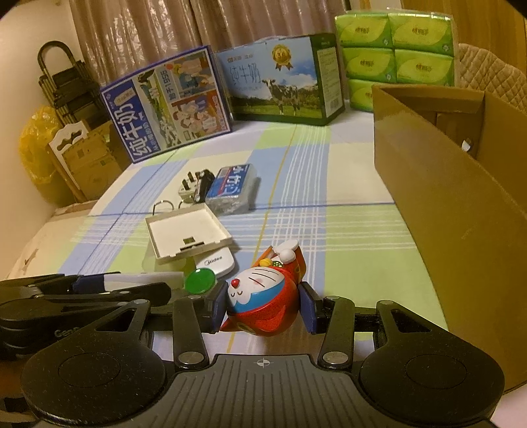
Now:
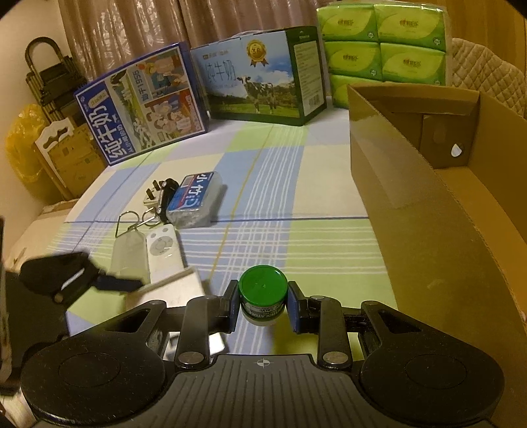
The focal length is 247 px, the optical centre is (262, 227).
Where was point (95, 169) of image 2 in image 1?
[110, 171]
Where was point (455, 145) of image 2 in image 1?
[464, 141]
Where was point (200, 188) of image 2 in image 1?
[238, 177]
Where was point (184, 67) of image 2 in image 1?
[212, 69]
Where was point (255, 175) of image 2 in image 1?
[286, 169]
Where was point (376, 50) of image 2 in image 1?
[390, 56]
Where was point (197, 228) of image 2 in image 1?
[236, 215]
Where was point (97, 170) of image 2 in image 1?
[113, 172]
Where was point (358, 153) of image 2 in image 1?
[384, 146]
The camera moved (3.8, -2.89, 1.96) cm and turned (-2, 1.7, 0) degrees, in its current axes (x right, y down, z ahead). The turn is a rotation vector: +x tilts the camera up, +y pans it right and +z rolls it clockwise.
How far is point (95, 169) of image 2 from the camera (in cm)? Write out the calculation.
In image 1: (110, 171)
Lens distortion: too large to triangulate
Depth ≈ 100.9 cm
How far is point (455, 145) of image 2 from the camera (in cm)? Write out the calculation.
In image 1: (464, 141)
Lens distortion: too large to triangulate
Depth ≈ 26.2 cm
